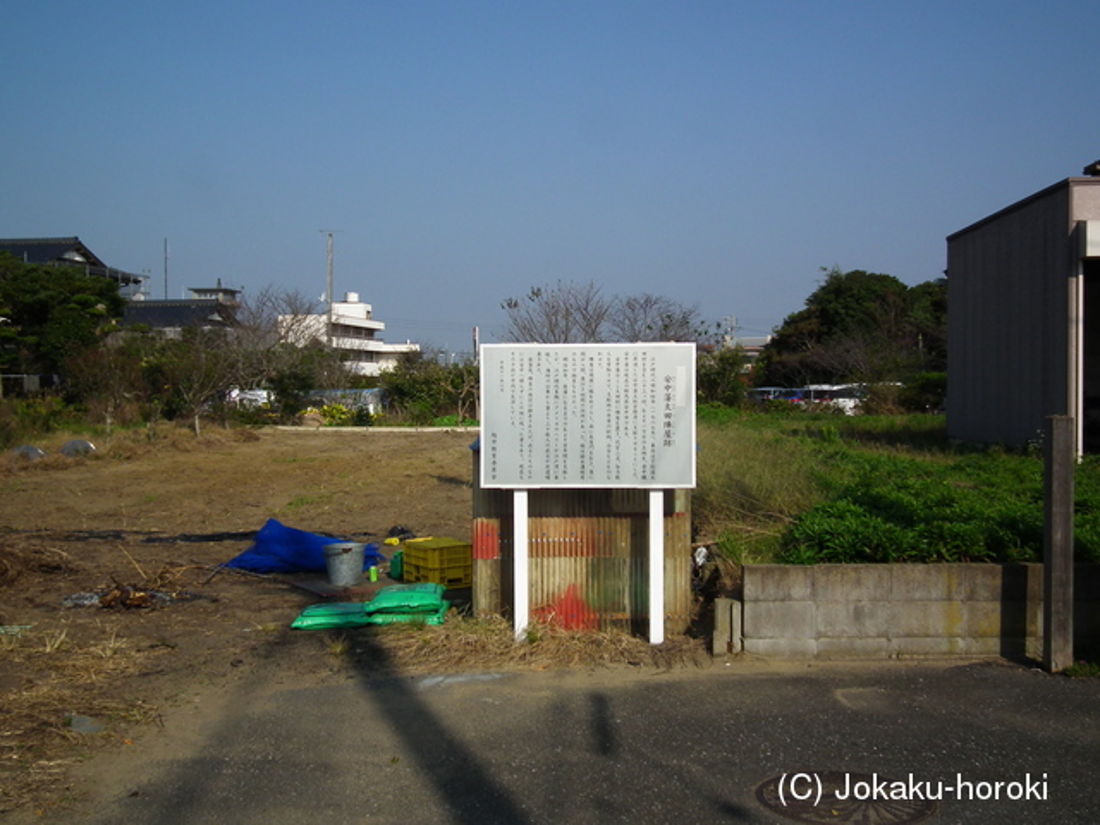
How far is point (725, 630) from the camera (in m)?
5.68
